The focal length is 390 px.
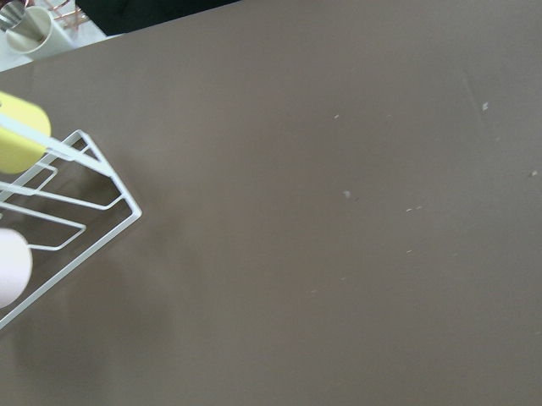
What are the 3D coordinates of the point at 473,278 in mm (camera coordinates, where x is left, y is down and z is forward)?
(-189, 69, 368)

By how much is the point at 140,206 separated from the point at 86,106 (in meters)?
0.154

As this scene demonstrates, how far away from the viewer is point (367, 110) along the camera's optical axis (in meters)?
0.420

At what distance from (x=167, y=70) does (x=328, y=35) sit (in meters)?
0.196

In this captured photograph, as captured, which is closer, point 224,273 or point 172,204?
point 224,273

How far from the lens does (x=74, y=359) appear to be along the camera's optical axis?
1.406 ft

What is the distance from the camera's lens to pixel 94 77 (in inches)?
19.58

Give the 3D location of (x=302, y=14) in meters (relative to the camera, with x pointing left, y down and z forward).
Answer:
(-0.036, -0.222, 0.458)

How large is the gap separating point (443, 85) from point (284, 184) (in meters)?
0.194

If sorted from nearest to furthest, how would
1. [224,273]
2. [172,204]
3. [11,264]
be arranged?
[11,264] < [224,273] < [172,204]

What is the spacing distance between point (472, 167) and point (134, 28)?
0.471 metres

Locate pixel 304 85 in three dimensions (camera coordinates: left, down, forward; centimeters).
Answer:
(-3.7, -13.4, 44.0)

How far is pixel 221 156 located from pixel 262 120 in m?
0.061

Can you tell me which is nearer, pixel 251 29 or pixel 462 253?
pixel 462 253

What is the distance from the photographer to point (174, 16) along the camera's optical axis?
521mm

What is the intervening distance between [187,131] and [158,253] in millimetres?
143

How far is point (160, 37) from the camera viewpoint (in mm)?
490

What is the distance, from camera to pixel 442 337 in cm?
36.3

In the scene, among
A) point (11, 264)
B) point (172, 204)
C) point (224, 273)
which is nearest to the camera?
point (11, 264)

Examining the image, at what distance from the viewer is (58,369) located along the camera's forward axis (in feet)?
1.411

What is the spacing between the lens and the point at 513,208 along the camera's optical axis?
0.373 m

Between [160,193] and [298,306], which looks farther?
[160,193]

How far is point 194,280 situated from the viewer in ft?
1.379
